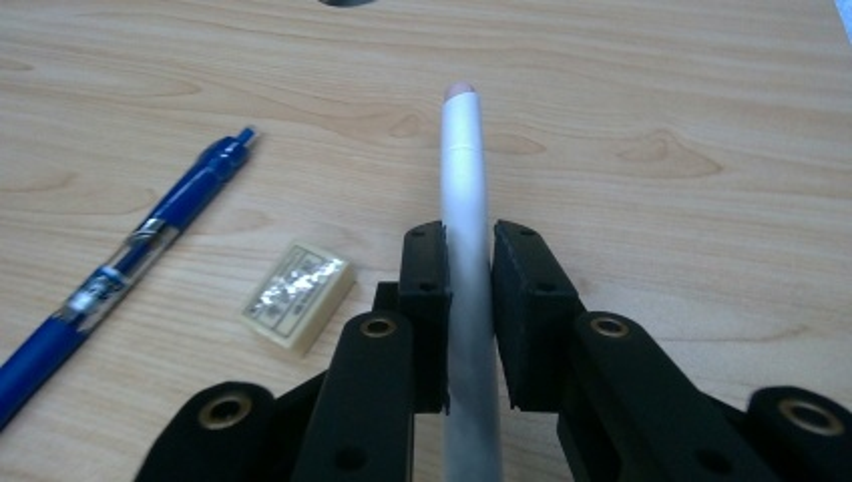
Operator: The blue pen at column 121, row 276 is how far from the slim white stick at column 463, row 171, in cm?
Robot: About 12.0 cm.
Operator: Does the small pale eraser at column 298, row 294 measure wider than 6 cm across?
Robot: Nope.
